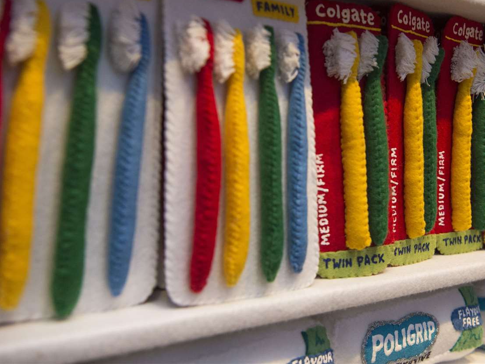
As the crow flies, the felt craft product at (76,151) to the surface at (440,251) is 356 mm.
The white felt backing card at (186,139) appears at a camera distance of 472 mm.
The camera sees the surface at (426,247) at a depth of 618 mm.
The felt craft product at (76,151) is at a depth of 426 mm.
The depth of the knitted toothbrush at (23,147) is 407 mm.
The vector from the white felt backing card at (186,139) to the knitted toothbrush at (23,147) has a length of 106 mm.
Taking depth into account, the surface at (30,12) and the surface at (465,152) are 392 mm apart.
